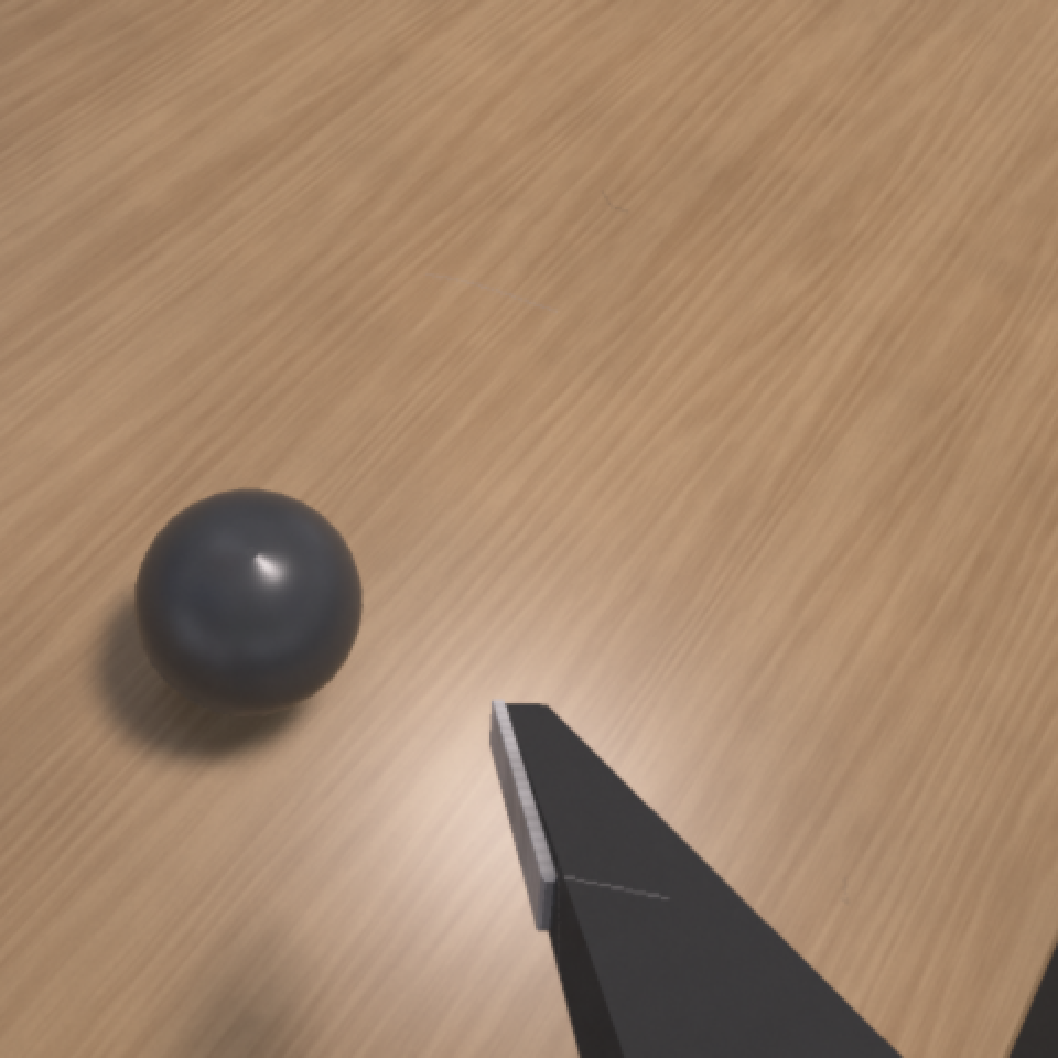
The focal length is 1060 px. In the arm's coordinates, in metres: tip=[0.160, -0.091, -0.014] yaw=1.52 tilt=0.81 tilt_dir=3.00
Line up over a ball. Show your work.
Ball: pixel (247, 602)
Where the gripper would land if it went straight down: (238, 846)
Gap right in the image: about -0.001 m
Gap up in the image: about 0.031 m
Image right, in the arm's axes = (cos(yaw), sin(yaw)) = (cos(1.52), sin(1.52)) = (0.051, 0.999)
Image up, in the arm's axes = (-sin(yaw), cos(yaw)) = (-0.999, 0.051)
Move = gap right * image right + gap up * image up = -0.001 * (0.051, 0.999) + 0.031 * (-0.999, 0.051) = (-0.031, 0.001) m
Target = tip + move = (0.160, -0.091) + (-0.031, 0.001) = (0.129, -0.090) m
Distance to move = sqrt((-0.031)^2 + 0.001^2) = 0.031 m
Lined up already (within 0.02 m)? 0.031 >= 0.02, so no
